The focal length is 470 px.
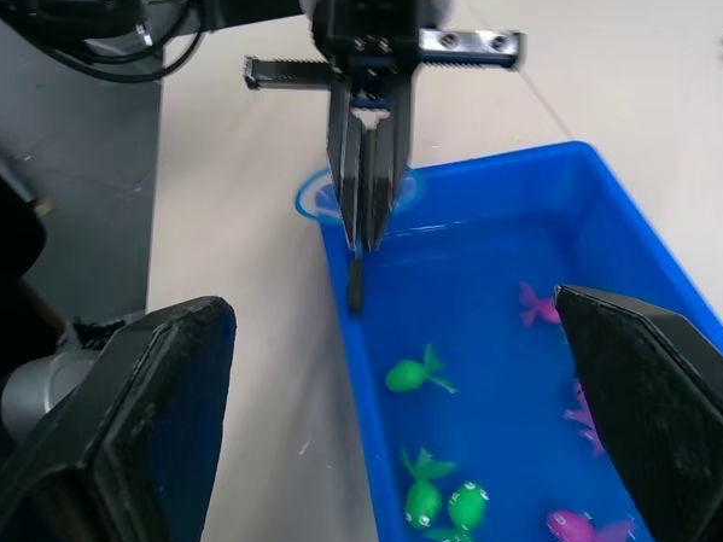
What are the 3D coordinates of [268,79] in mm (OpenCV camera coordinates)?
(-38, -78, 191)

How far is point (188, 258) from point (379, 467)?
0.232 m

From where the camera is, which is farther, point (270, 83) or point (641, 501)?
point (270, 83)

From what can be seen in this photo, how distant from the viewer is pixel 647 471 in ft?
0.230

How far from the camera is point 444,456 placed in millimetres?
252

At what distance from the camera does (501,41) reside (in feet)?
0.610

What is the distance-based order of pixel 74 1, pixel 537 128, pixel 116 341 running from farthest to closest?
pixel 537 128 > pixel 74 1 > pixel 116 341

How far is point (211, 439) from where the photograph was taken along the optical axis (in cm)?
8.0

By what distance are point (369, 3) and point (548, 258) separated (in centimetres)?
21.6

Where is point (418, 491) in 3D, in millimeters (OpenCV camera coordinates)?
(29, 112, 239)

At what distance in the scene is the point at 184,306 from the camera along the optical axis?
8.5 centimetres

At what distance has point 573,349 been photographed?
0.094 m

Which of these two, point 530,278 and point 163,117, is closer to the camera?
point 530,278

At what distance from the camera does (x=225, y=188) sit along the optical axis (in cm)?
41.0

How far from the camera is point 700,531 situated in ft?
0.199

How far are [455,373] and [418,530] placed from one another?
86mm

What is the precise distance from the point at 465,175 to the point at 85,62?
0.853 feet

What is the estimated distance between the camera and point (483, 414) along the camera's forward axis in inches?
10.29

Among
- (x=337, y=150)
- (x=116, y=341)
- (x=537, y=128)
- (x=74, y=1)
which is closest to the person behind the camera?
(x=116, y=341)

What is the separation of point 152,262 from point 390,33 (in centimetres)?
27.0

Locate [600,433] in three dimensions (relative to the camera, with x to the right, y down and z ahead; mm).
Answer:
(43, 30, 85)

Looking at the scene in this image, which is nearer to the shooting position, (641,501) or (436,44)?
(641,501)

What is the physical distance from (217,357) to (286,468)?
20.4cm
